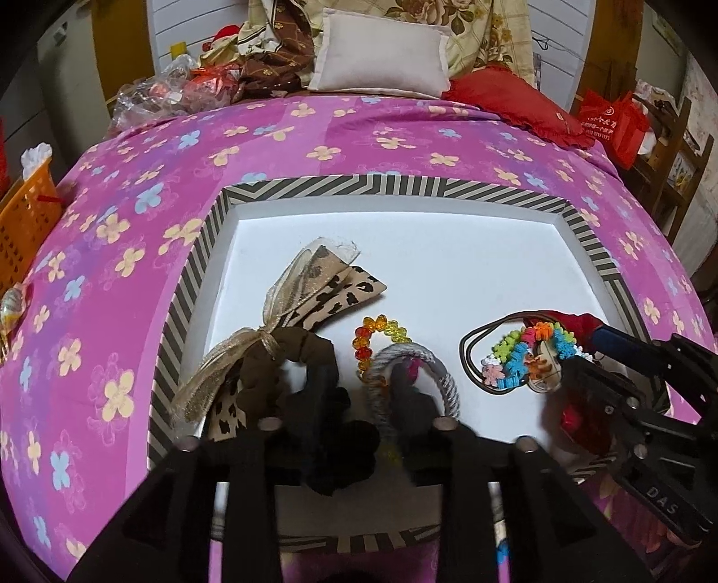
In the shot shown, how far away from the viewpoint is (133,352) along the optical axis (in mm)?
145

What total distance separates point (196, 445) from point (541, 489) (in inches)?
3.69

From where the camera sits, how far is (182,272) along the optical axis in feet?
0.448

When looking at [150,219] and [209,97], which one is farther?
[209,97]

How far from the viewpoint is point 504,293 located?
18.3cm

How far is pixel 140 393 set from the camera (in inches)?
5.15

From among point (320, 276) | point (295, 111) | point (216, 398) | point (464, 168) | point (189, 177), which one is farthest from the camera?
point (295, 111)

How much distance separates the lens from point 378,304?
0.568ft

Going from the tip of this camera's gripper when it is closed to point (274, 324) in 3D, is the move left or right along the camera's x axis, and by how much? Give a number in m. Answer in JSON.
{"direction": "left", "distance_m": 0.042}

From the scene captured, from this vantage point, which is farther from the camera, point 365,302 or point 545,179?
point 545,179

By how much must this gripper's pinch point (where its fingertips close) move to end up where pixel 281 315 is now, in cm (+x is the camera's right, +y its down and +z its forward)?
(-3.9, -2.7, 0.3)

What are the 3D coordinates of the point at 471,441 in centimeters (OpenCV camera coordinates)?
(3.1, 3.9, 6.6)

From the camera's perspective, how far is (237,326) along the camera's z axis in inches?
6.30

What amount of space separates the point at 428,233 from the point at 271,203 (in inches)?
5.08

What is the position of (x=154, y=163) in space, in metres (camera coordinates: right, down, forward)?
(-0.327, -0.219, 0.308)

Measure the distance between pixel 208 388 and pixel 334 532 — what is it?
93mm

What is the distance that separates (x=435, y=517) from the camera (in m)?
0.104

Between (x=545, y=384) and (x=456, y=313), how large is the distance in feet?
0.246

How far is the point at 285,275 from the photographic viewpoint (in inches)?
5.64

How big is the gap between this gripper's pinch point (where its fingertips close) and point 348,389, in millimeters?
18

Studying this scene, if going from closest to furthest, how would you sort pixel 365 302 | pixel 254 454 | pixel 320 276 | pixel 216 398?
1. pixel 254 454
2. pixel 216 398
3. pixel 320 276
4. pixel 365 302

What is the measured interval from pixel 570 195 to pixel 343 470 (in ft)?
1.422

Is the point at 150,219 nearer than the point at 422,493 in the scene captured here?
No

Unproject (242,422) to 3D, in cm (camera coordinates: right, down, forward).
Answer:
(-5.1, 5.2, 10.4)

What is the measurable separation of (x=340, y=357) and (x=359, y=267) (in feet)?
0.184

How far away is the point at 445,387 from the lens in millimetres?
136

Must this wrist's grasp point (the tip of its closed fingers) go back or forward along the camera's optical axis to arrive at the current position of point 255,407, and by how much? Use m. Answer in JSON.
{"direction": "back", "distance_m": 0.024}
